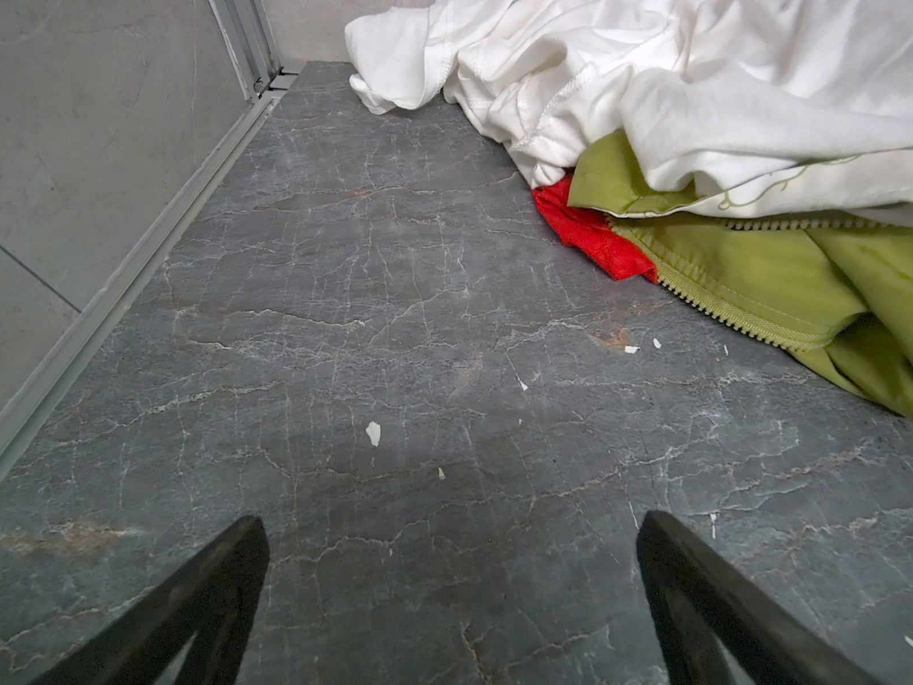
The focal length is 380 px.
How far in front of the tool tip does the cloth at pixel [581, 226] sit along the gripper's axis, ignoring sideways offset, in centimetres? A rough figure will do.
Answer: 16cm or so.
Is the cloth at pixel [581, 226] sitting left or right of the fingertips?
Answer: For the cloth at pixel [581, 226], it's right.
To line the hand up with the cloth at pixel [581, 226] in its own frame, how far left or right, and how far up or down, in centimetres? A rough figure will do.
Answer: Shift 8cm to the right and 4cm up.
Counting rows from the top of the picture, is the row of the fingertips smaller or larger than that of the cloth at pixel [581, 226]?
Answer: The row number is larger for the fingertips.
